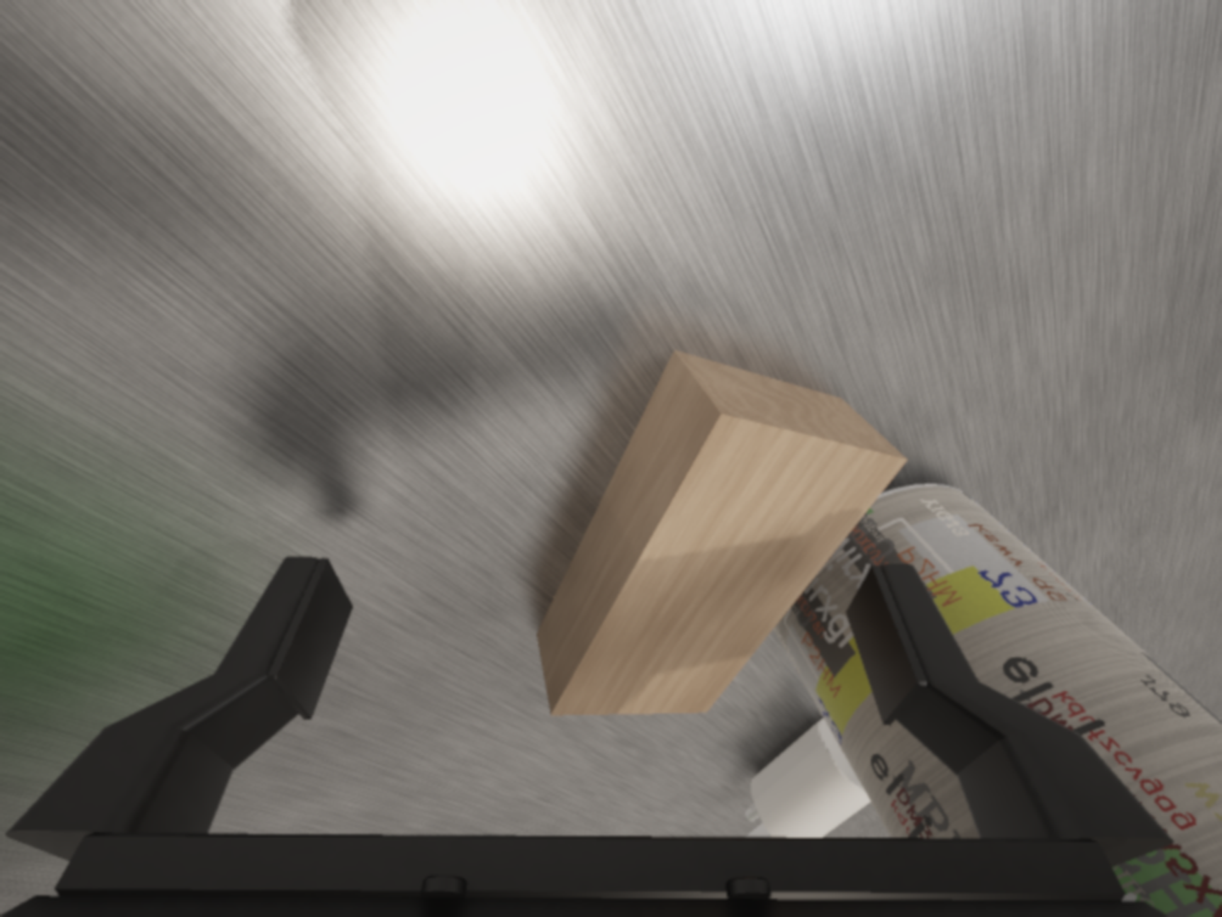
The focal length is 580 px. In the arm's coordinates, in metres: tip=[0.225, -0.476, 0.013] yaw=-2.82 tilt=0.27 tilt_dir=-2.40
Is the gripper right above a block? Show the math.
Block: pixel (705, 539)
Spot straight below the gripper: (573, 495)
Gap right in the picture ~ 0.021 m
Gap up in the picture ~ 0.005 m (measured parallel to the ground, though from here the point appears below the landing spot)
Picture right, in the arm's axes = (cos(yaw), sin(yaw)) = (cos(-2.82), sin(-2.82)) = (-0.949, -0.316)
Picture up, in the arm's axes = (-sin(yaw), cos(yaw)) = (0.316, -0.949)
Move = gap right * picture right + gap up * picture up = 0.021 * (-0.949, -0.316) + 0.005 * (0.316, -0.949) = (-0.018, -0.011) m
Target = tip + move = (0.225, -0.476) + (-0.018, -0.011) = (0.207, -0.487) m
Length of the move = sqrt((-0.018)**2 + (-0.011)**2) = 0.021 m
Lined up (within 0.02 m)? 0.021 >= 0.02, so no
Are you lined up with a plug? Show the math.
Plug: pixel (805, 788)
Spot straight below the gripper: (573, 495)
Gap right in the picture ~ 0.082 m
Gap up in the picture ~ -0.145 m
Picture right, in the arm's axes = (cos(yaw), sin(yaw)) = (cos(-2.82), sin(-2.82)) = (-0.949, -0.316)
Picture up, in the arm's axes = (-sin(yaw), cos(yaw)) = (0.316, -0.949)
Move = gap right * picture right + gap up * picture up = 0.082 * (-0.949, -0.316) + (-0.145) * (0.316, -0.949) = (-0.124, 0.112) m
Target = tip + move = (0.225, -0.476) + (-0.124, 0.112) = (0.101, -0.364) m
Length of the move = sqrt((-0.124)**2 + 0.112**2) = 0.167 m
Lined up (within 0.02 m)? 0.167 >= 0.02, so no
